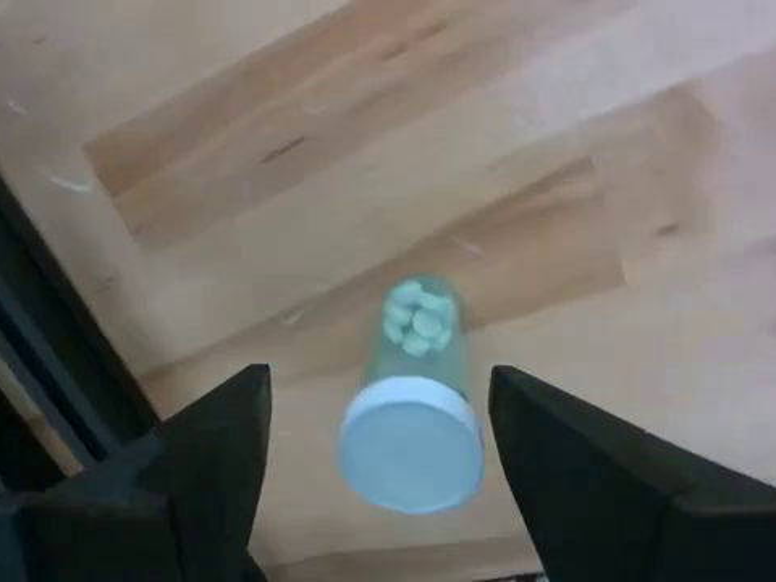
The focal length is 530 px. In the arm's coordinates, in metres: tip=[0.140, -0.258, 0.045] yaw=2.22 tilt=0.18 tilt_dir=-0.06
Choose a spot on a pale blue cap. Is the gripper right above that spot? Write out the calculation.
Pale blue cap: at (411, 445)
Where the gripper would land: (383, 386)
Error right in the picture ≈ 0.006 m
Error up in the picture ≈ -0.003 m
Picture right, in the arm's axes = (cos(yaw), sin(yaw)) = (cos(2.22), sin(2.22)) = (-0.605, 0.797)
Picture up, in the arm's axes = (-sin(yaw), cos(yaw)) = (-0.797, -0.605)
Move = error right × picture right + error up × picture up = 0.006 × (-0.605, 0.797) + (-0.003) × (-0.797, -0.605) = (-0.001, 0.007) m
Goal = tip + move = (0.140, -0.258) + (-0.001, 0.007) = (0.139, -0.251) m
Distance to move = √((-0.001)² + 0.007²) = 0.007 m
Lined up (within 0.02 m)? 0.007 < 0.02, so yes
